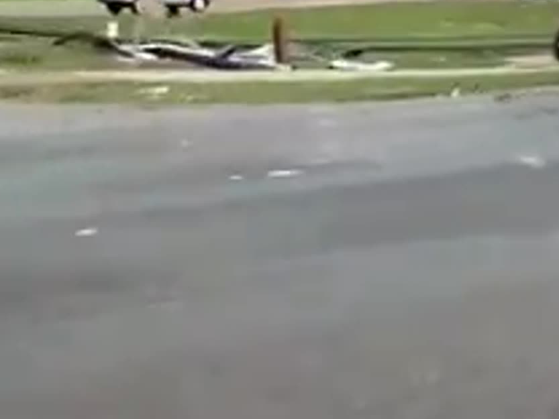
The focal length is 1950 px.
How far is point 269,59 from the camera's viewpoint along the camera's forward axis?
3377cm

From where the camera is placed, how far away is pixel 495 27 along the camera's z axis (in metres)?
50.2

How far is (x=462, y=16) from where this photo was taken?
175ft

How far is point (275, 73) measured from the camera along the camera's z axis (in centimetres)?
3077

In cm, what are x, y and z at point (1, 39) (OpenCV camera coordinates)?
(-568, -349, 3999)

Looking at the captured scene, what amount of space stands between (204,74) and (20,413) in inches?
923

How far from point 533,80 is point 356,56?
7491 millimetres

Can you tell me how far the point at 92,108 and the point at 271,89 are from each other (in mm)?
3173

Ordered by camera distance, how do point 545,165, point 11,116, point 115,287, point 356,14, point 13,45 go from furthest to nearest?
point 356,14 → point 13,45 → point 11,116 → point 545,165 → point 115,287

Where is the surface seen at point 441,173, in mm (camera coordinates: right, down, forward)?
(1363, -300, 16375)

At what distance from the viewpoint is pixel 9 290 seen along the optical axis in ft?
34.2

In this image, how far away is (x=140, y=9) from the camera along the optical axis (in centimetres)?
6018

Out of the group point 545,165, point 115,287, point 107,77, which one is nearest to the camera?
point 115,287

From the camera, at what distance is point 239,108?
25150 mm

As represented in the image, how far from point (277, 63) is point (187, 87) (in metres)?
5.55

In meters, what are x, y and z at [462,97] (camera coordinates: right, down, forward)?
(2.54, -1.56, 27.08)

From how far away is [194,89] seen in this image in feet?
90.9

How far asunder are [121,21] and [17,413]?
4262 cm

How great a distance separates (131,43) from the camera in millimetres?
37376

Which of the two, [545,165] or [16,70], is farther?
[16,70]

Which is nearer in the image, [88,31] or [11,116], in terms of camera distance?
[11,116]

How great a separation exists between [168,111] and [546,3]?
40145 millimetres

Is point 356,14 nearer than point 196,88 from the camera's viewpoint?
No
